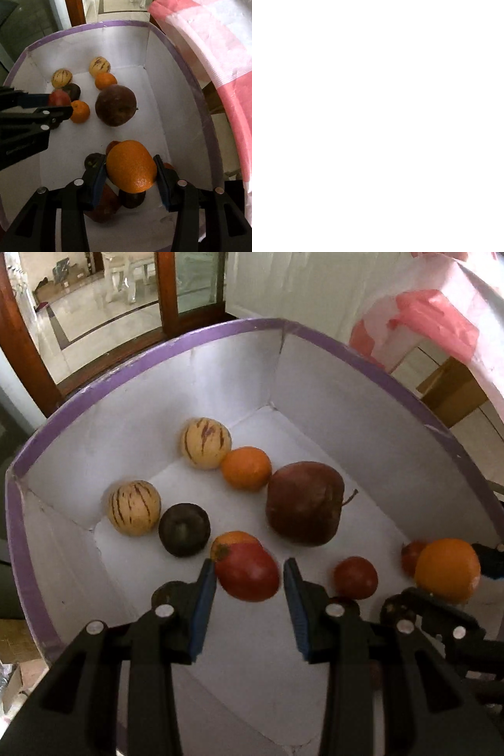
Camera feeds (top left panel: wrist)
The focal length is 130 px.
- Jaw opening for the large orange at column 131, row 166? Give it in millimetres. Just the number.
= 37
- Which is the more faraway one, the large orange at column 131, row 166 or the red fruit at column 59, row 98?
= red fruit
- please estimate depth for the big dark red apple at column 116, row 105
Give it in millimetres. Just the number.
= 167
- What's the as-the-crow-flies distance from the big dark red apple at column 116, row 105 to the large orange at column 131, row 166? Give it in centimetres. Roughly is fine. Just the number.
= 10
